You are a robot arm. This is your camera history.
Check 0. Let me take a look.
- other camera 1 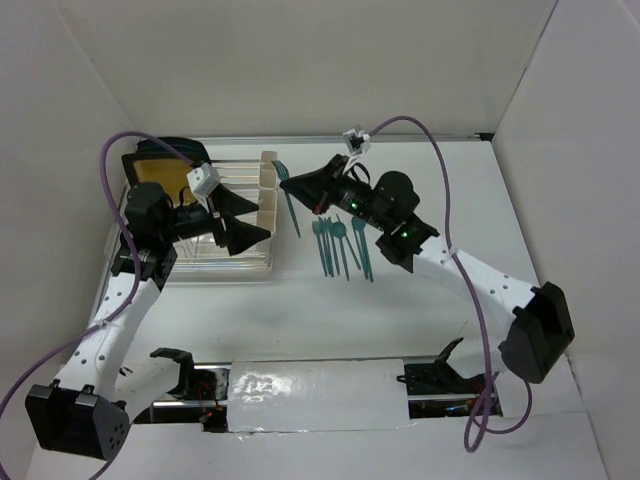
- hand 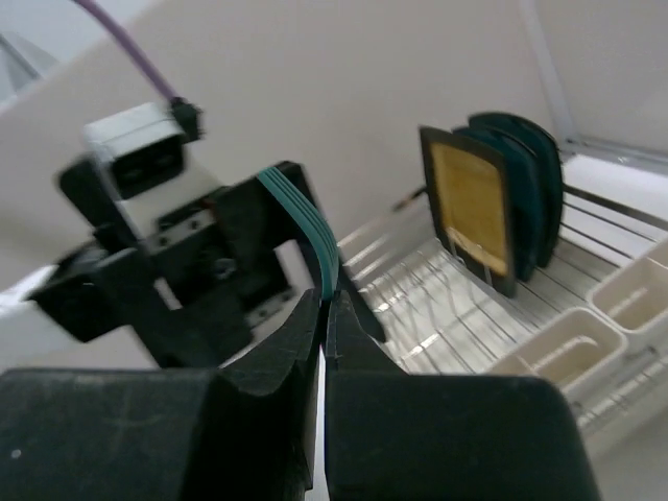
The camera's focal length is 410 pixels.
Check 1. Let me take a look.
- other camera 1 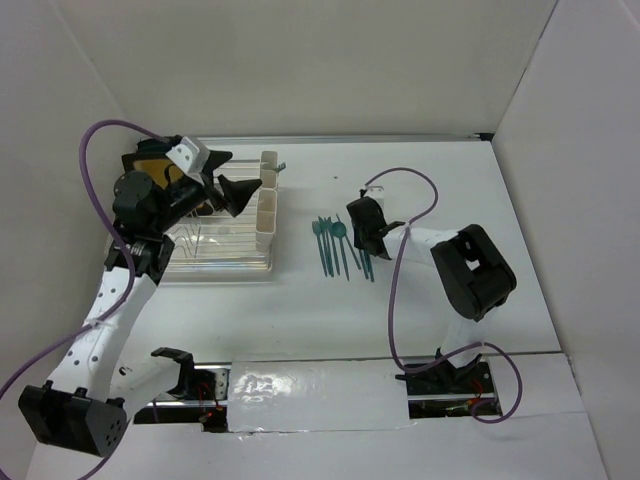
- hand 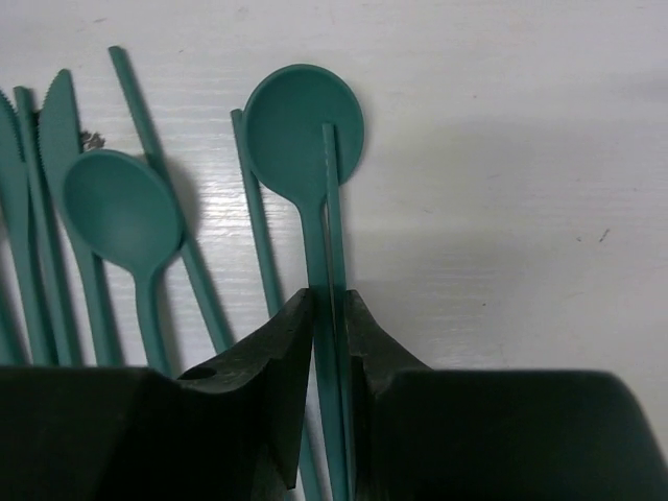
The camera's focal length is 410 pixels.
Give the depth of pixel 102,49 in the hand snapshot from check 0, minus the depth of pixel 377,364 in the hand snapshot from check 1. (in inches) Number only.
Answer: 17.5
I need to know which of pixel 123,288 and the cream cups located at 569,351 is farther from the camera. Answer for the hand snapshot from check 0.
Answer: cream cups located at 569,351
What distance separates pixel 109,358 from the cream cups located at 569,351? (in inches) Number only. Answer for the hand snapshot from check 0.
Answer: 27.3
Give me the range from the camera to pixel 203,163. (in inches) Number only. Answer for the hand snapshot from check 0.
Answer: 24.9
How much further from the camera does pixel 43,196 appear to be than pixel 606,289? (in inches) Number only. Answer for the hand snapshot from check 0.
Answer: 10.0
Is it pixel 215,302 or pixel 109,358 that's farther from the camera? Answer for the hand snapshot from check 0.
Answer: pixel 109,358
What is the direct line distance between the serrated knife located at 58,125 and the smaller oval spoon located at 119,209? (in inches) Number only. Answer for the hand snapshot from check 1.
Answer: 1.6
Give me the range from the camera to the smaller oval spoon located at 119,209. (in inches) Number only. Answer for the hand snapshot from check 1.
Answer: 5.6
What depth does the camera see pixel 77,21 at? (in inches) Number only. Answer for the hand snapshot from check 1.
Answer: 5.7
